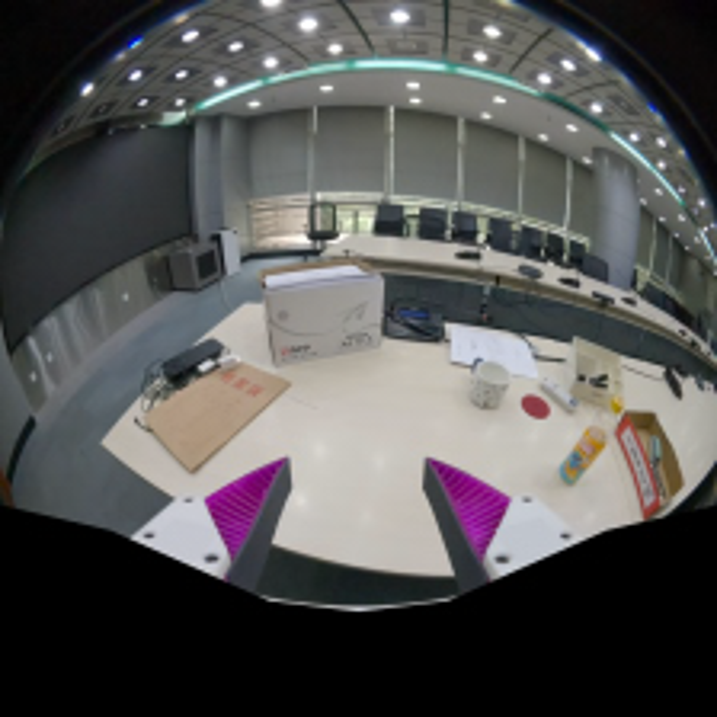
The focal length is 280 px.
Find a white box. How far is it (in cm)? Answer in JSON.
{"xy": [324, 312], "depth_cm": 72.0}
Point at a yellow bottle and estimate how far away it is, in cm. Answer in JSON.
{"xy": [587, 452], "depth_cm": 37.1}
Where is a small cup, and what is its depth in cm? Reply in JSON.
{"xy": [488, 385], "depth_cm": 59.2}
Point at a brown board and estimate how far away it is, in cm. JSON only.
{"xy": [216, 411], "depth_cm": 59.7}
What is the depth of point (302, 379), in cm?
72.0
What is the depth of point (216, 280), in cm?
379.7
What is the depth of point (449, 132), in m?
3.727
